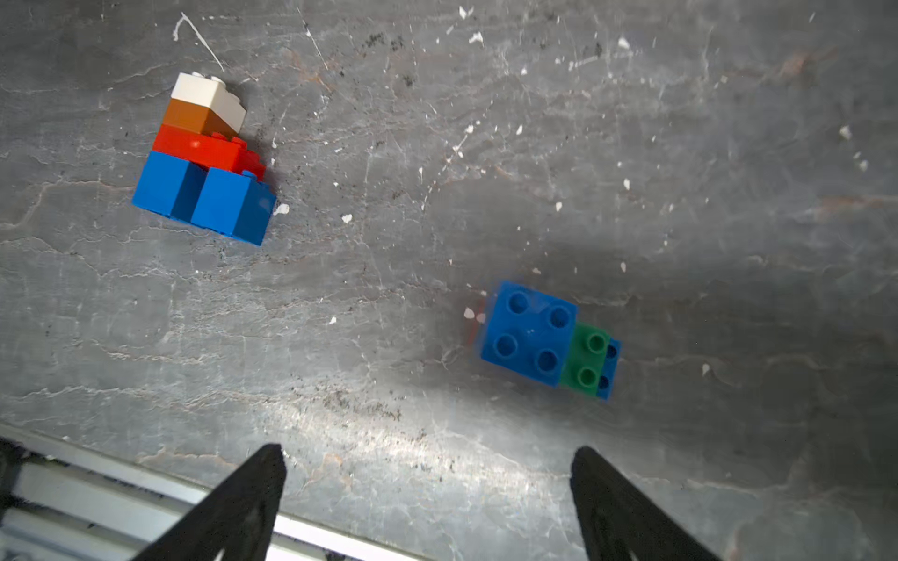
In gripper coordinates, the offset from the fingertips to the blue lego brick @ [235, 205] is 134 millimetres left, 36 millimetres up and 146 millimetres forward.
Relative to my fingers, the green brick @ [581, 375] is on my right.
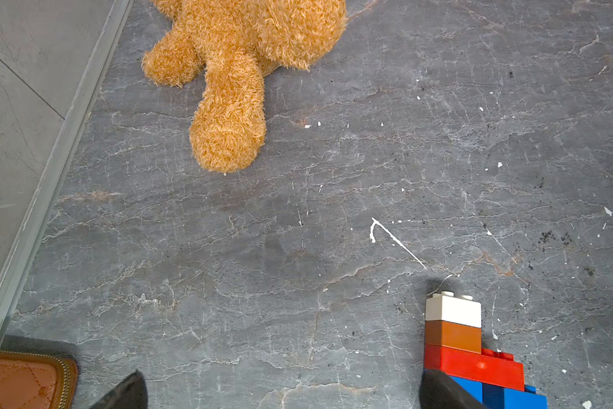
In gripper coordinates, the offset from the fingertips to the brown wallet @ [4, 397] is 228 millimetres left, 122 millimetres down and 83 millimetres forward.
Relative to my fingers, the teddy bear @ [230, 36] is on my left.
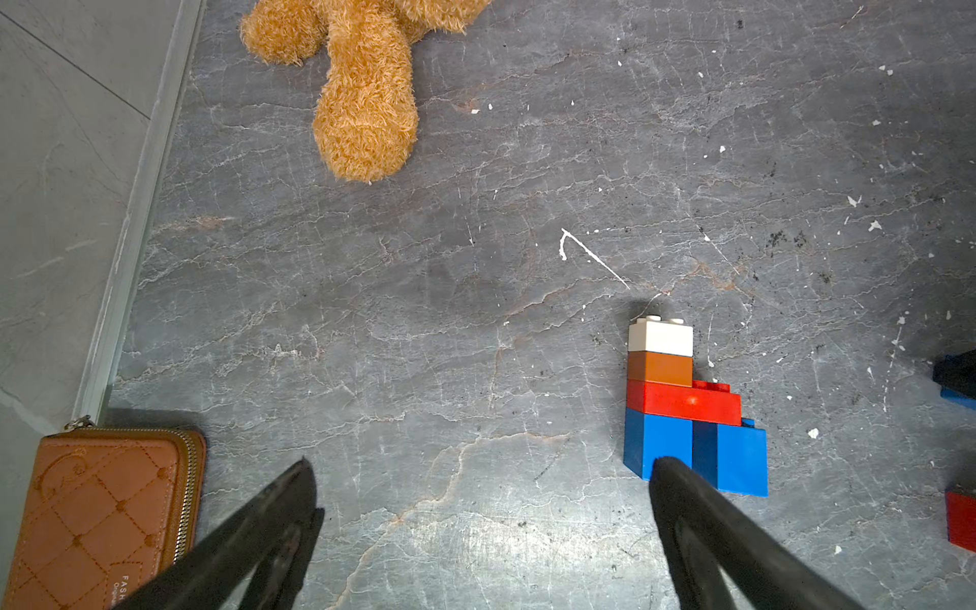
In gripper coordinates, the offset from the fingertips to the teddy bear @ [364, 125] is 85 millimetres left, 78 millimetres up and 198 millimetres forward.
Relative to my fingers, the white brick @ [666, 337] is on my right.
